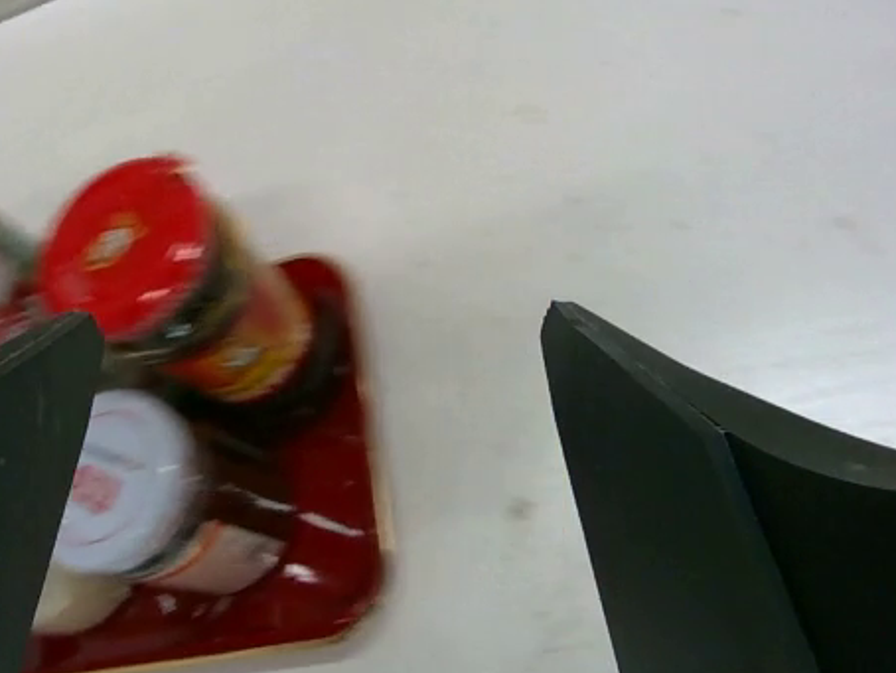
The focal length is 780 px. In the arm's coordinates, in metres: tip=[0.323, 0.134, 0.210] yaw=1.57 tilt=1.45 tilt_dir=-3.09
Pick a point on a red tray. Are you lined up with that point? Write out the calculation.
Red tray: pixel (326, 583)
Spot straight below the gripper: (532, 519)
Offset right in the picture ≈ -0.082 m
Offset up in the picture ≈ -0.019 m
Picture right, in the arm's axes = (cos(yaw), sin(yaw)) = (cos(1.57), sin(1.57)) = (0.001, 1.000)
Picture up, in the arm's axes = (-sin(yaw), cos(yaw)) = (-1.000, 0.001)
Move = offset right × picture right + offset up × picture up = -0.082 × (0.001, 1.000) + (-0.019) × (-1.000, 0.001) = (0.019, -0.082) m
New position = tip + move = (0.323, 0.134) + (0.019, -0.082) = (0.342, 0.052) m
Length of the move = √(0.019² + (-0.082)²) = 0.084 m
Lined up (within 0.02 m)? 0.084 ≥ 0.02, so no
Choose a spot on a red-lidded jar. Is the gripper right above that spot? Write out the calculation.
Red-lidded jar: pixel (141, 255)
Spot straight below the gripper: (532, 519)
Offset right in the picture ≈ -0.088 m
Offset up in the picture ≈ 0.062 m
Picture right, in the arm's axes = (cos(yaw), sin(yaw)) = (cos(1.57), sin(1.57)) = (0.001, 1.000)
Picture up, in the arm's axes = (-sin(yaw), cos(yaw)) = (-1.000, 0.001)
Move = offset right × picture right + offset up × picture up = -0.088 × (0.001, 1.000) + 0.062 × (-1.000, 0.001) = (-0.062, -0.088) m
New position = tip + move = (0.323, 0.134) + (-0.062, -0.088) = (0.261, 0.046) m
Length of the move = √((-0.062)² + (-0.088)²) = 0.108 m
Lined up (within 0.02 m)? 0.108 ≥ 0.02, so no
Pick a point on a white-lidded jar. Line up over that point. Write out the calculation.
White-lidded jar: pixel (168, 512)
Spot straight below the gripper: (532, 519)
Offset right in the picture ≈ -0.101 m
Offset up in the picture ≈ -0.007 m
Picture right, in the arm's axes = (cos(yaw), sin(yaw)) = (cos(1.57), sin(1.57)) = (0.001, 1.000)
Picture up, in the arm's axes = (-sin(yaw), cos(yaw)) = (-1.000, 0.001)
Move = offset right × picture right + offset up × picture up = -0.101 × (0.001, 1.000) + (-0.007) × (-1.000, 0.001) = (0.007, -0.101) m
New position = tip + move = (0.323, 0.134) + (0.007, -0.101) = (0.330, 0.033) m
Length of the move = √(0.007² + (-0.101)²) = 0.101 m
Already lined up (within 0.02 m)? 0.101 ≥ 0.02, so no
